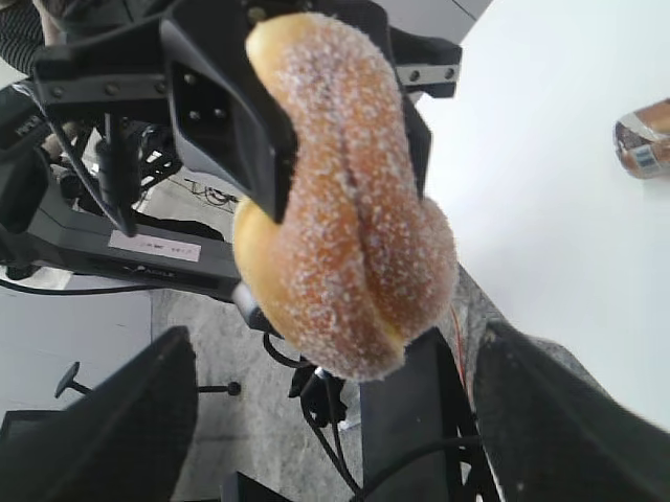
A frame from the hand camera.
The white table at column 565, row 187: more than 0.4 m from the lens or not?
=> Yep.
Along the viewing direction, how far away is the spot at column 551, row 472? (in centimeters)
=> 8.4 cm.
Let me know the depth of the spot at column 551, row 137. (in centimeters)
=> 56.3 cm.
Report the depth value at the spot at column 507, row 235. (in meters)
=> 0.559 m.
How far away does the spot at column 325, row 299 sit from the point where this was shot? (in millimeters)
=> 102 mm.
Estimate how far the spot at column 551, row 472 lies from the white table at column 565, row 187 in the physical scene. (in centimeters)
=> 48.9 cm.
